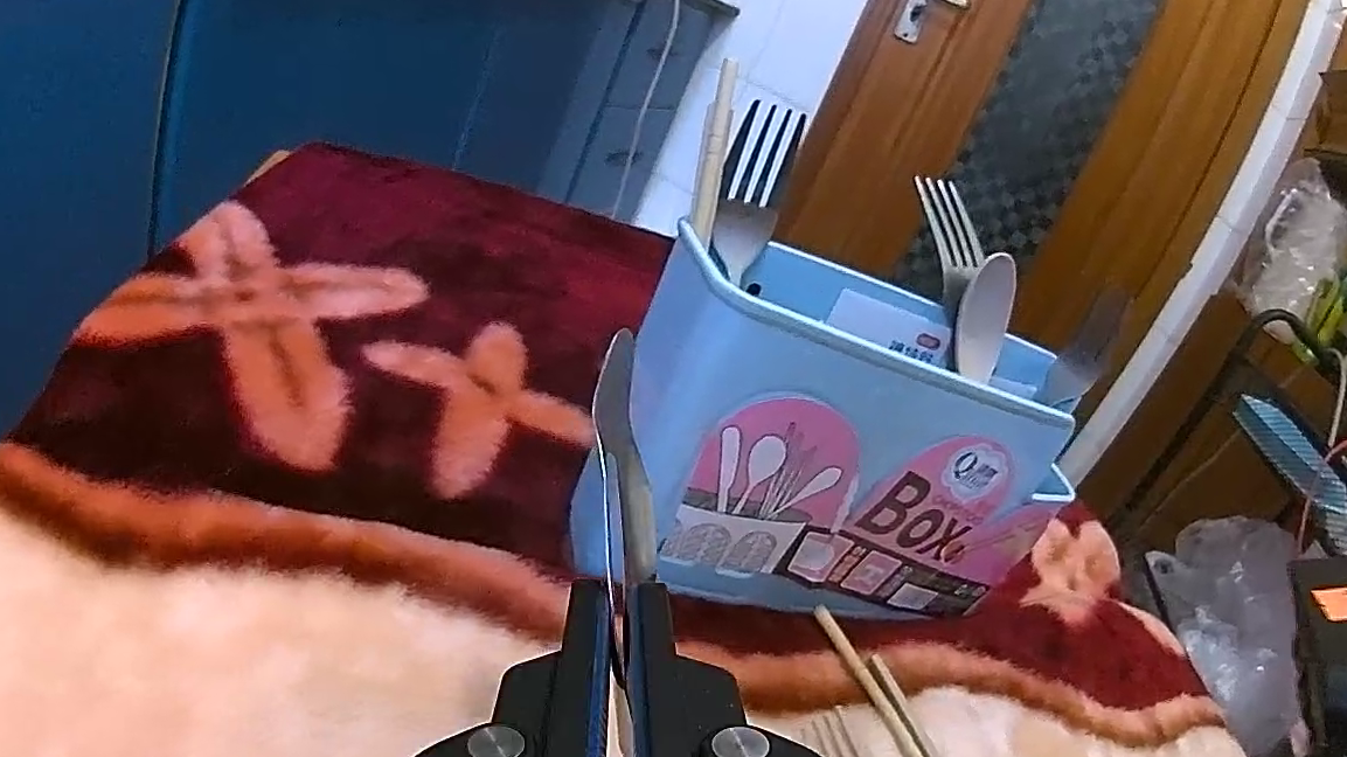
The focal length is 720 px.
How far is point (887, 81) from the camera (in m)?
1.245
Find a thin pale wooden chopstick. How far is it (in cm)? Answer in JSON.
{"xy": [846, 650], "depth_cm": 23.4}
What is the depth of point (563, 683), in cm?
9.1
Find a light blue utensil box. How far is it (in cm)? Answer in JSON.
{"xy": [819, 465], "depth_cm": 21.1}
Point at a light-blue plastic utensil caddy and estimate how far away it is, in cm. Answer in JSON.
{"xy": [715, 349], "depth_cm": 19.0}
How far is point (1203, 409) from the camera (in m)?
0.557
